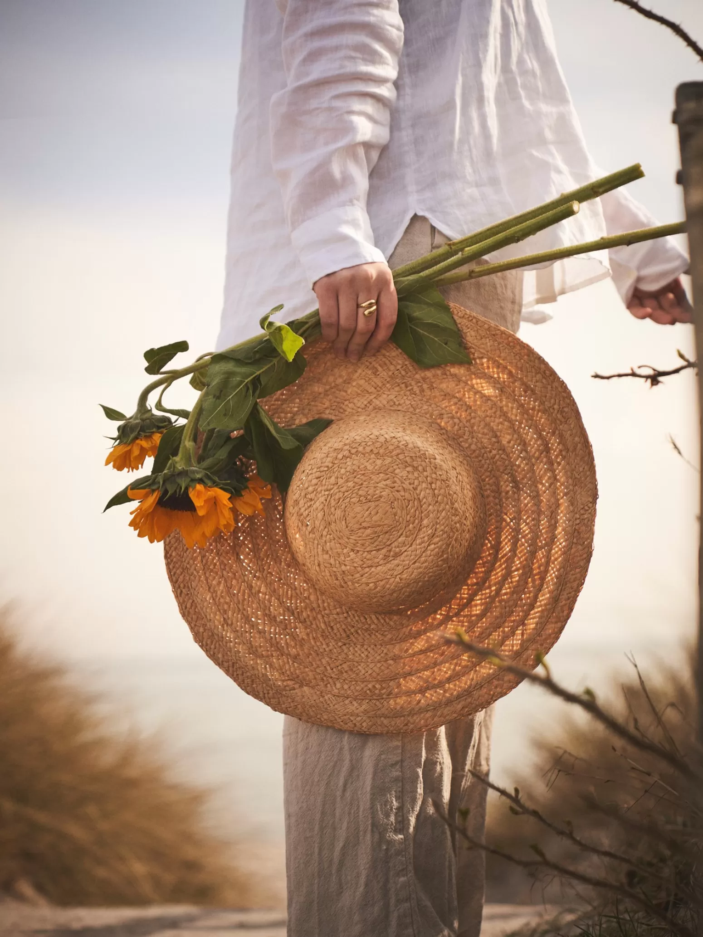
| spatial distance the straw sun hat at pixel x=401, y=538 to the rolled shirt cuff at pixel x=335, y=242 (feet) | 1 |
